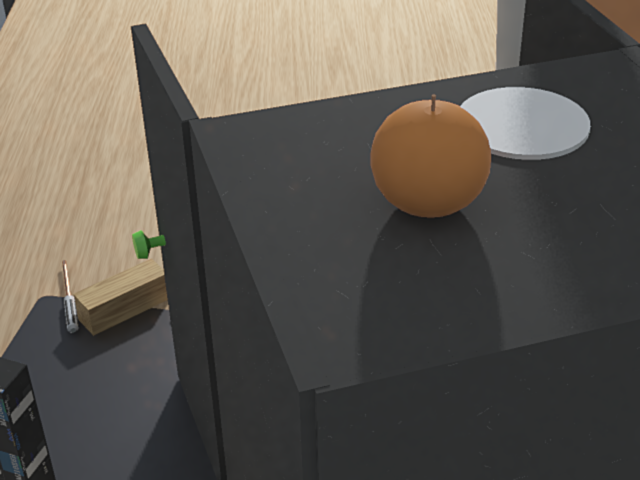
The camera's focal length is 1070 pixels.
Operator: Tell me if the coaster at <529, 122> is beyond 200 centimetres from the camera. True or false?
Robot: False.
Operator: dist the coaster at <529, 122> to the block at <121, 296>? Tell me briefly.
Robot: 60.5 centimetres or so.
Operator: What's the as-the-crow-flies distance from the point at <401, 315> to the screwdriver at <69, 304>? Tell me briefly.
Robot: Straight line: 72.0 centimetres.
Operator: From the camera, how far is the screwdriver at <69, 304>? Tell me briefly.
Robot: 123.5 centimetres from the camera.
